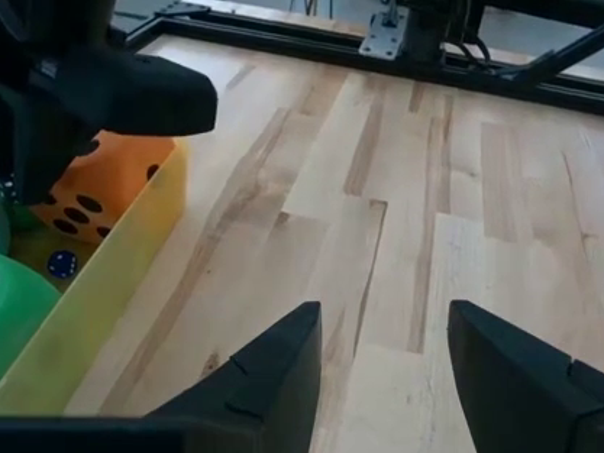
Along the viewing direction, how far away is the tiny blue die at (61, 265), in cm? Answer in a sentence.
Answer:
In camera coordinates, the tiny blue die at (61, 265) has a depth of 34.0 cm.
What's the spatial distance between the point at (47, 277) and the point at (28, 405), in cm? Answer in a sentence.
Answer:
The point at (47, 277) and the point at (28, 405) sit about 12.7 cm from each other.
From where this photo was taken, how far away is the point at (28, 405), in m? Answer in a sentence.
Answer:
The point at (28, 405) sits 0.230 m from the camera.
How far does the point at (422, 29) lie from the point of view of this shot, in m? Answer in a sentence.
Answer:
From where the picture was taken, the point at (422, 29) is about 0.610 m away.
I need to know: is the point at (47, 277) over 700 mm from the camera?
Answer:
no
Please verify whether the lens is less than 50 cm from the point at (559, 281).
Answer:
yes
